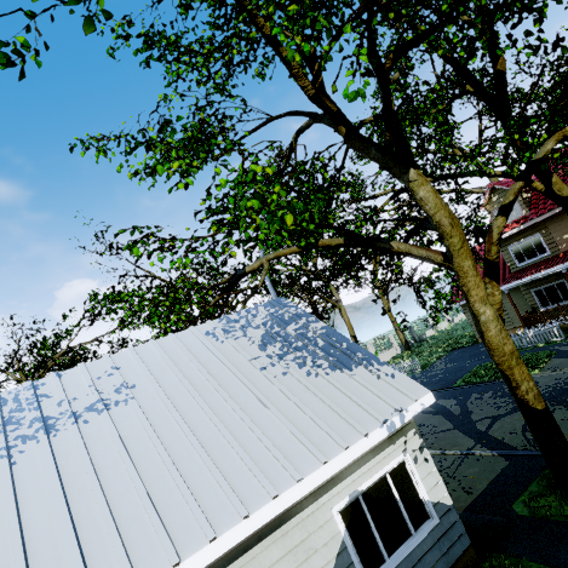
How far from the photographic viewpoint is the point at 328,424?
675 centimetres

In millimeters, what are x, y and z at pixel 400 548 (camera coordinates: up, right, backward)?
(-4651, 2035, -6665)

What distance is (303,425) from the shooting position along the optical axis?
22.0ft

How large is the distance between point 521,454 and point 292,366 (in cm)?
762

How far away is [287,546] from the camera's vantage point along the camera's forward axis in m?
5.76

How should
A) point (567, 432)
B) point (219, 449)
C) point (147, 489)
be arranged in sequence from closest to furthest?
1. point (147, 489)
2. point (219, 449)
3. point (567, 432)

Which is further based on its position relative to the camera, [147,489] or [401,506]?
[401,506]

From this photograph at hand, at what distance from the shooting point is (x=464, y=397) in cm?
1798

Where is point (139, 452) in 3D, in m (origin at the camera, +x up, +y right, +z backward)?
(-2.71, -2.31, -6.12)

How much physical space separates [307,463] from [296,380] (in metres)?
1.95

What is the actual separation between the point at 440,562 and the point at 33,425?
7565 millimetres

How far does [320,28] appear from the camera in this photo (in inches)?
234

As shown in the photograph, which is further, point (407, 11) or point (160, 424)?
point (407, 11)

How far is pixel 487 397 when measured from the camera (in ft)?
54.5

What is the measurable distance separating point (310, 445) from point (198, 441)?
1849mm

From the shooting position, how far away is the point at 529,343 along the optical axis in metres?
21.2

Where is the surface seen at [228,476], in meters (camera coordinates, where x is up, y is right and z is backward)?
(-2.93, -0.85, -5.77)

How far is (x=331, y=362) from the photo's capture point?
8.30 metres

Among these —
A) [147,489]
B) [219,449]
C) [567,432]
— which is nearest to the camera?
[147,489]

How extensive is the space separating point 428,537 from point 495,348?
401cm

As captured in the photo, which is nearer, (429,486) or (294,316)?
(429,486)

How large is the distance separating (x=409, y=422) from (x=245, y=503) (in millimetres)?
3847

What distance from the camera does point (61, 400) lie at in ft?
23.1
